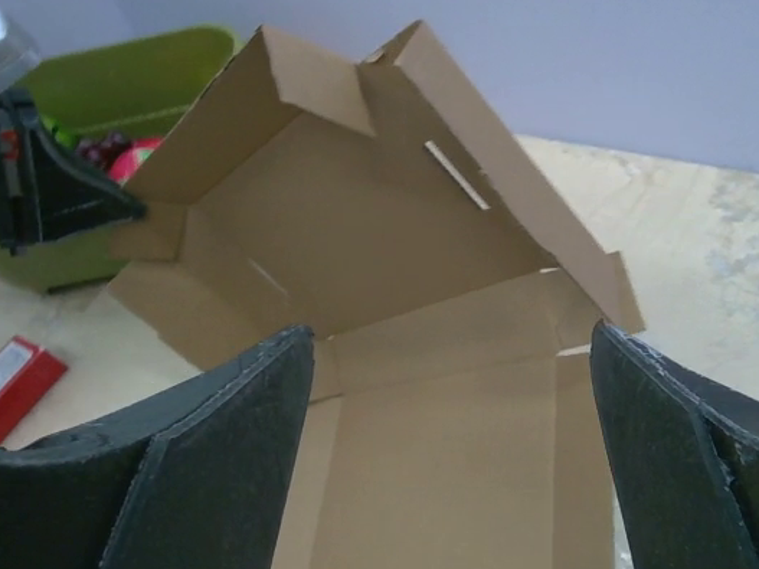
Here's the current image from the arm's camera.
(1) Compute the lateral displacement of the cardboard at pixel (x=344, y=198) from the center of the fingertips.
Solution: Estimate: 8 cm to the left.
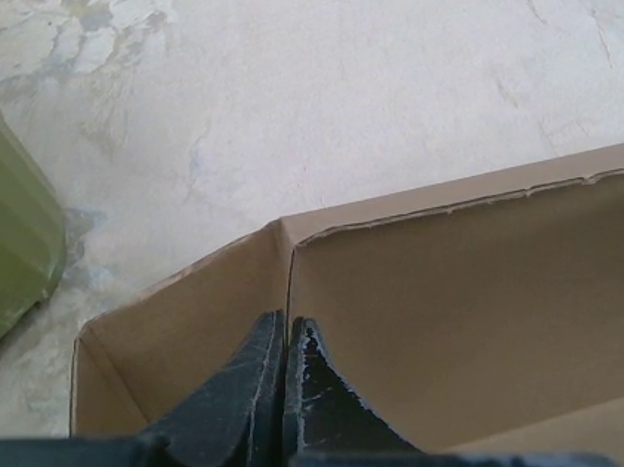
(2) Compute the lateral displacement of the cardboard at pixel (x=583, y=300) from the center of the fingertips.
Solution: Estimate: 12 cm to the right.
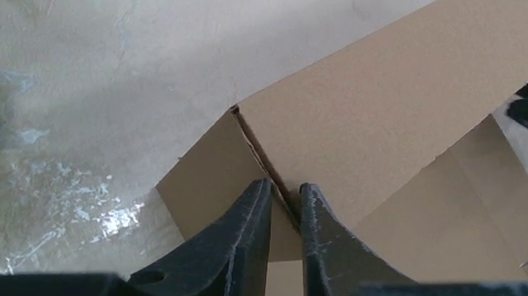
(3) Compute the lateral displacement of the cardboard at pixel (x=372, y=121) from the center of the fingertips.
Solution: Estimate: 3 cm to the right.
